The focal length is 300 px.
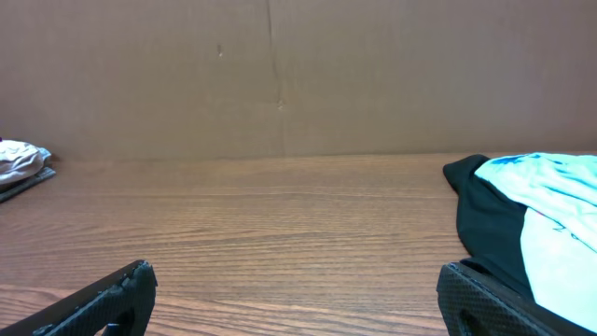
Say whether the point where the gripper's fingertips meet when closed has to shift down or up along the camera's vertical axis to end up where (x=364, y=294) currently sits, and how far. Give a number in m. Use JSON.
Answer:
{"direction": "down", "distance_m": 0.098}

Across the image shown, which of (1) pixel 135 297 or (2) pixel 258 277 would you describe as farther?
(2) pixel 258 277

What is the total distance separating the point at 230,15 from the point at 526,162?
1.860 feet

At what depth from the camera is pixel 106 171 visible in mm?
668

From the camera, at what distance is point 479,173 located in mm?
483

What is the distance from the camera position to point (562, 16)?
1.567 feet

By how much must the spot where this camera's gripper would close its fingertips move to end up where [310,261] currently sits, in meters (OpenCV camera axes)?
(0.018, 0.080, 0.269)

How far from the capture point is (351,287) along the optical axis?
32.3 centimetres

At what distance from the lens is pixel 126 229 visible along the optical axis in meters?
0.457

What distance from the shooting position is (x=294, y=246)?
1.277 feet

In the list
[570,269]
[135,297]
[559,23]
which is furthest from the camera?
[559,23]

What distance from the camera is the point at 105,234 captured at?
1.472 ft

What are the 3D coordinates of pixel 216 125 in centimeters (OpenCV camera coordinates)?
(-16.7, -8.7, 64.0)

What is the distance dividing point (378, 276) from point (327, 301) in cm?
6.5

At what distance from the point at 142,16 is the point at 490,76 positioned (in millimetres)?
634

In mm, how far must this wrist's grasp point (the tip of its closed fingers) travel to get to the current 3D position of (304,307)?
236

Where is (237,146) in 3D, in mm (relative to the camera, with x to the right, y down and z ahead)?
(-127, -45, 659)

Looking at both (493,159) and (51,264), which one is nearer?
(51,264)

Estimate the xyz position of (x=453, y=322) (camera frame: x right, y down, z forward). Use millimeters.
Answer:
(46, 45, 86)

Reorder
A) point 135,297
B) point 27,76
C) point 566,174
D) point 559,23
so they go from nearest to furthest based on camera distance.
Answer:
1. point 135,297
2. point 566,174
3. point 559,23
4. point 27,76

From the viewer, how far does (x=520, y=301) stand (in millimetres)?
66

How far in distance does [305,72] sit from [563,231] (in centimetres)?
43.8

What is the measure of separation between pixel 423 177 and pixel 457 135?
140mm

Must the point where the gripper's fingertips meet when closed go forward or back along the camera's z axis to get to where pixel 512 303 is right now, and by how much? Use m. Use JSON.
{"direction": "back", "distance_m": 0.029}

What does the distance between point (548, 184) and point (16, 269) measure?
0.740 meters

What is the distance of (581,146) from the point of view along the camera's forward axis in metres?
0.569

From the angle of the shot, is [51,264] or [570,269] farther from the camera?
[51,264]
